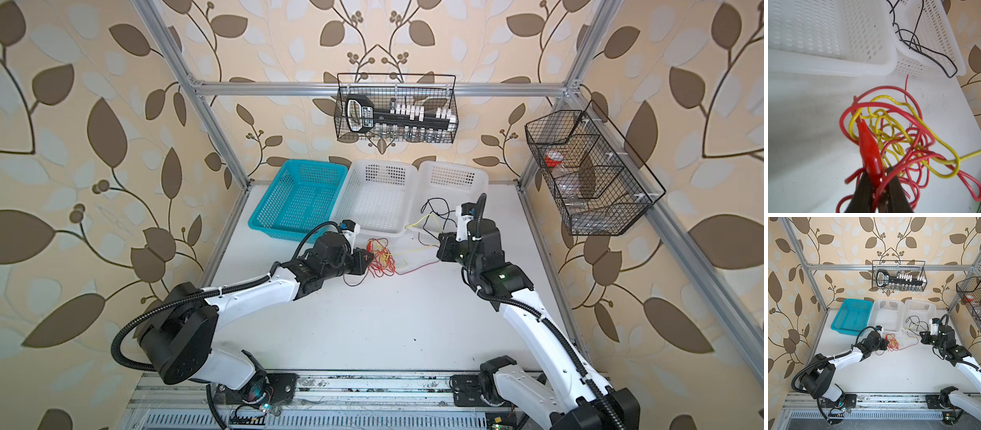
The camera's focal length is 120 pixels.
The surface at 768,189 or the surface at 977,15, which one's closer?

the surface at 768,189

The surface at 916,95 vs the surface at 968,96, which is nearer the lens?

the surface at 916,95

please estimate depth for the surface at 979,120
Report lengths in cm.

about 52.7 centimeters

distance from camera to the surface at 793,40 (cm)?

about 20.7 centimeters

